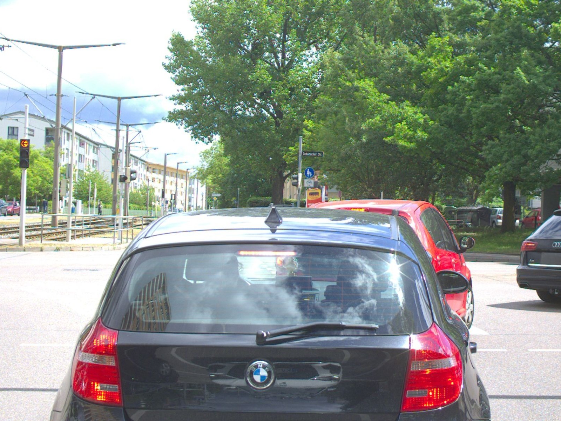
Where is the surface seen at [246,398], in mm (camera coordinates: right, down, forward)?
(-116, 635, 4085)

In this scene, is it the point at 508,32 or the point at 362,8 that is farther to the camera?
the point at 362,8

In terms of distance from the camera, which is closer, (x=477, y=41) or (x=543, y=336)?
(x=543, y=336)

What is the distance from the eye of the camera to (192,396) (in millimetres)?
4150

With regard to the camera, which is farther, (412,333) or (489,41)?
(489,41)

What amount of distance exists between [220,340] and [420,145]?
39809mm

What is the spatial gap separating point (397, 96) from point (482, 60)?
3425mm

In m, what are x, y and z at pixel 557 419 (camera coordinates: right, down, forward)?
(1.88, 1.41, 8.17)

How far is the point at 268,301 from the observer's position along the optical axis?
4714mm

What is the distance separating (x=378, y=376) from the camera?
411 cm

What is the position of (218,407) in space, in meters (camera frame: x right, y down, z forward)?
(-0.21, 0.67, 4.12)

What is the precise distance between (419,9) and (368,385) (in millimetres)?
47249

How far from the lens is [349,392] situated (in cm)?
410

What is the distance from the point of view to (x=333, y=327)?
449 cm

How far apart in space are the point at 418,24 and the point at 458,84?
17.4 ft

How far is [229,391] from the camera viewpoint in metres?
4.09

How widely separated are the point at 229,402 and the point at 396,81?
4779 cm

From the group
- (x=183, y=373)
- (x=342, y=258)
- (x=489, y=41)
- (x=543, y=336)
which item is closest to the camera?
(x=183, y=373)

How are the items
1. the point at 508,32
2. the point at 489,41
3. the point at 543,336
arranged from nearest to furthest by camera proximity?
the point at 543,336
the point at 508,32
the point at 489,41

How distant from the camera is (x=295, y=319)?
4.79 metres

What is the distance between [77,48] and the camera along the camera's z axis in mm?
63000

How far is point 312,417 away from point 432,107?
45.9m

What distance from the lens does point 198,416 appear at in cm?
405
